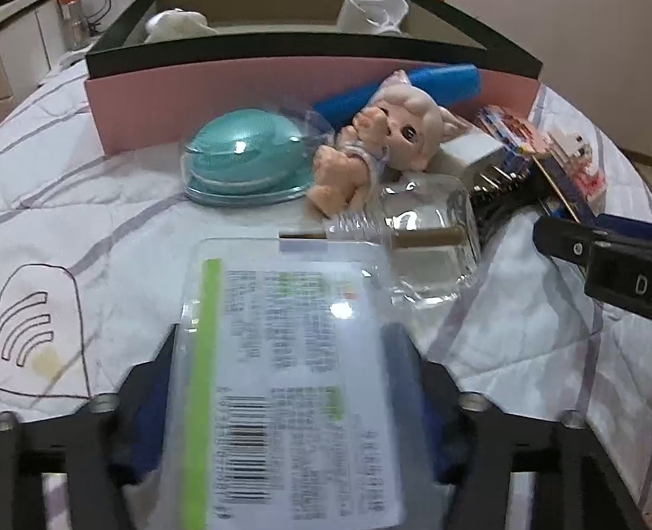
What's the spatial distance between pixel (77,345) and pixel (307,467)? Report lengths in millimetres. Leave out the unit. 88
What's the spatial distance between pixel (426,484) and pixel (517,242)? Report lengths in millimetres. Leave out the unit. 130
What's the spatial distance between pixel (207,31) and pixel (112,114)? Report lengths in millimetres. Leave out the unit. 88
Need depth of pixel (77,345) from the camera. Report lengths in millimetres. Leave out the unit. 103
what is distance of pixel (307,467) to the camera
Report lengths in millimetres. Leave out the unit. 69
